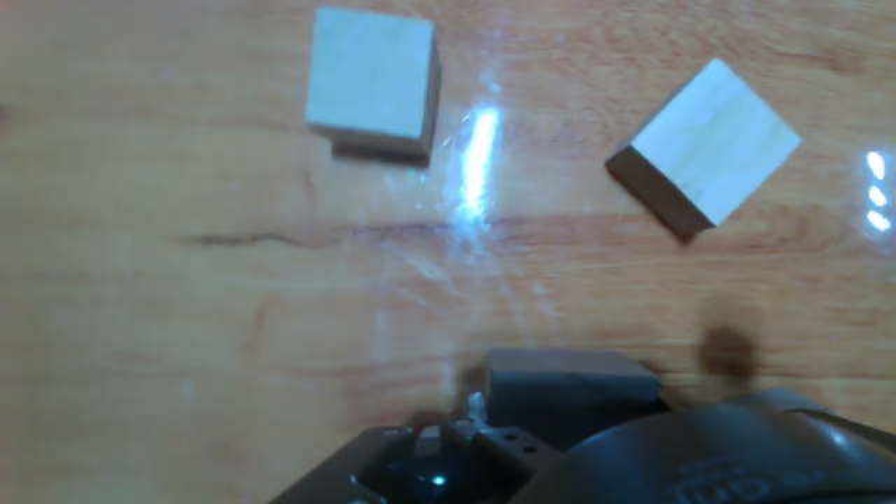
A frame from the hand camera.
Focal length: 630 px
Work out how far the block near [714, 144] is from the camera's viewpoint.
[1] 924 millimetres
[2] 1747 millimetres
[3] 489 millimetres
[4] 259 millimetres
4
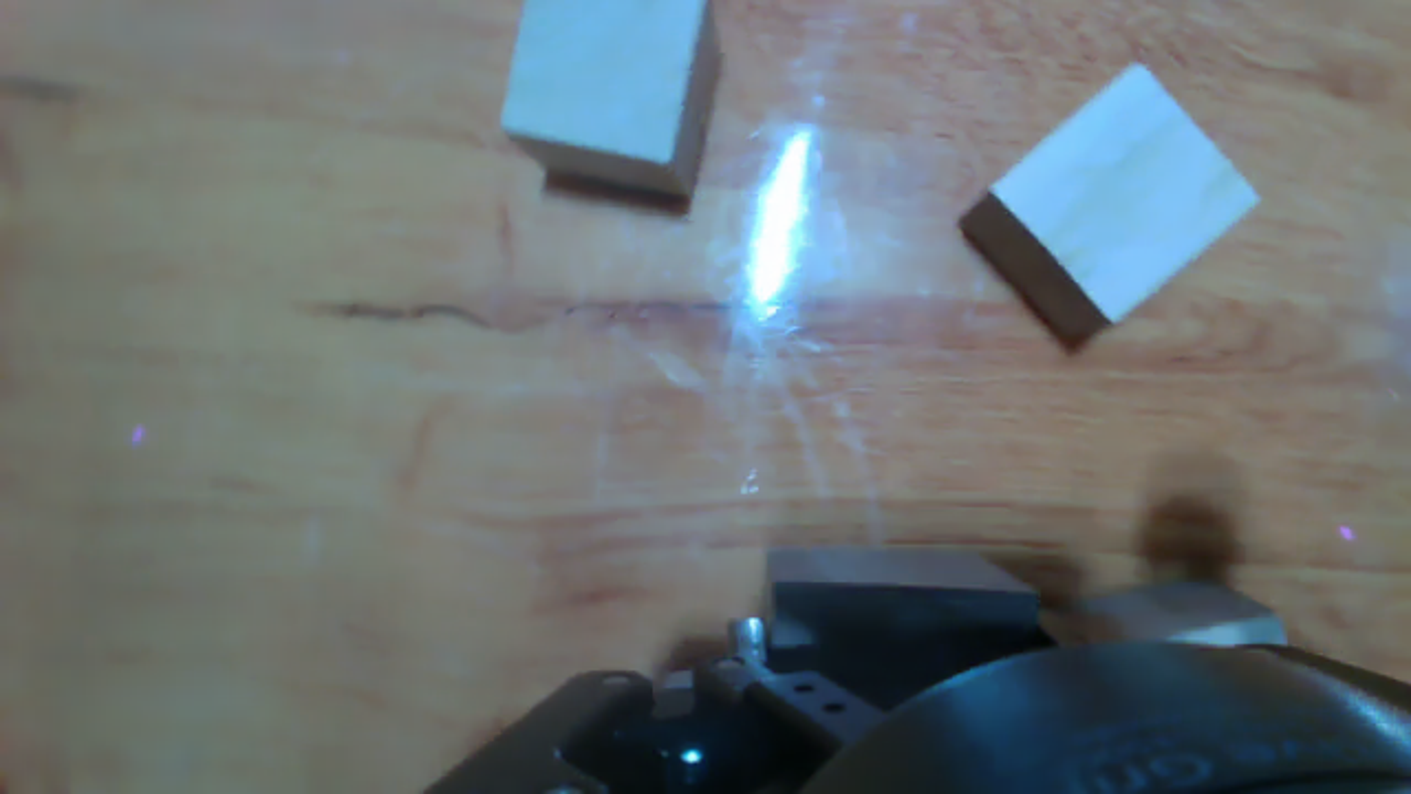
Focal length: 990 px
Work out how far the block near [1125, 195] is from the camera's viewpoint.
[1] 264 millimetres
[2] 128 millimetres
1
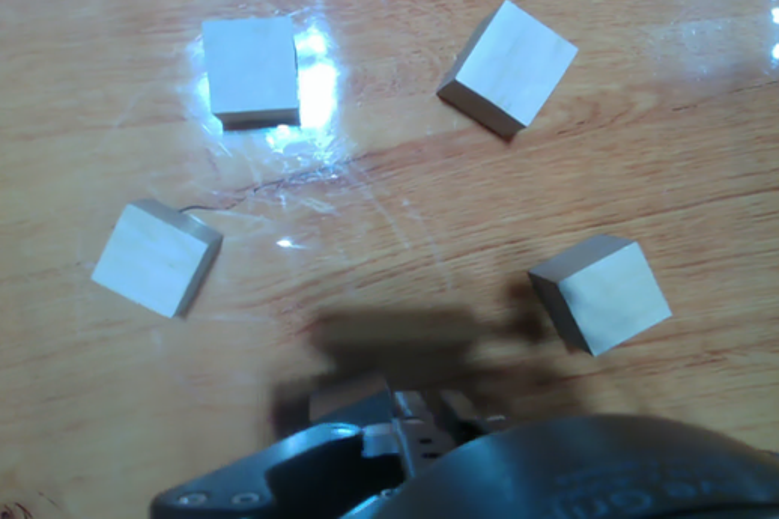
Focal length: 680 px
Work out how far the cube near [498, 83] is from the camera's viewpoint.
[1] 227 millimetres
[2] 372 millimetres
2
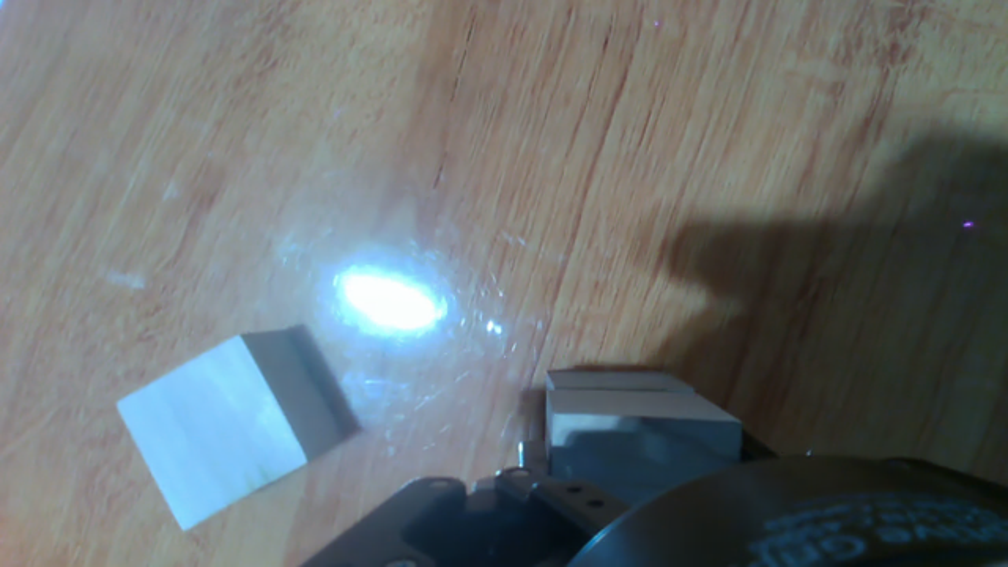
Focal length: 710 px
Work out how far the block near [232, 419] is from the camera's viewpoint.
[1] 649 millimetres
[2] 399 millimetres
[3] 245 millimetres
3
